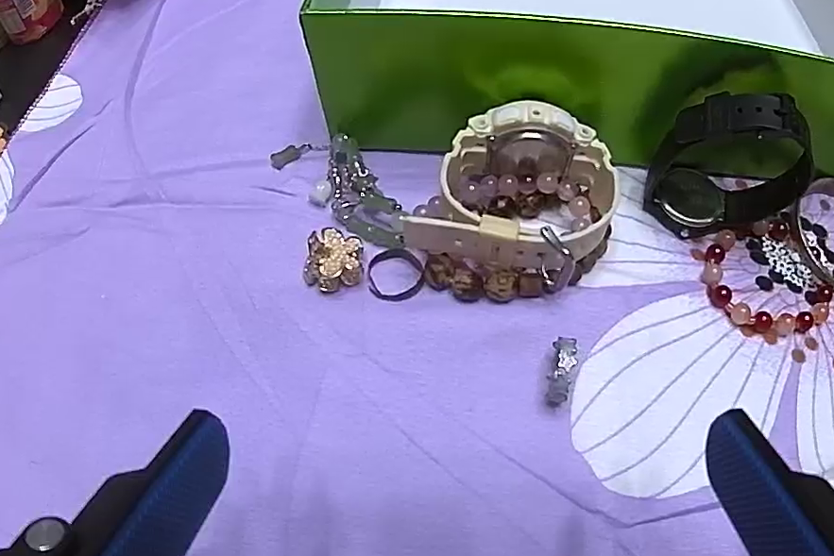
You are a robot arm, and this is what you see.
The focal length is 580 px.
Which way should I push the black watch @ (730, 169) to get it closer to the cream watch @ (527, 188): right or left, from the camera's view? left
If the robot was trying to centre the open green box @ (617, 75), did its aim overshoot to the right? no
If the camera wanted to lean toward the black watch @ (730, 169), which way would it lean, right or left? right
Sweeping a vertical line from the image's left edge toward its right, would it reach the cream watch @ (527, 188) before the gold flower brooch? no
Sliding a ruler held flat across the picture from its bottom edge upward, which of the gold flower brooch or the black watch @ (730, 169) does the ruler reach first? the gold flower brooch
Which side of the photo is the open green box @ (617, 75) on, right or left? right
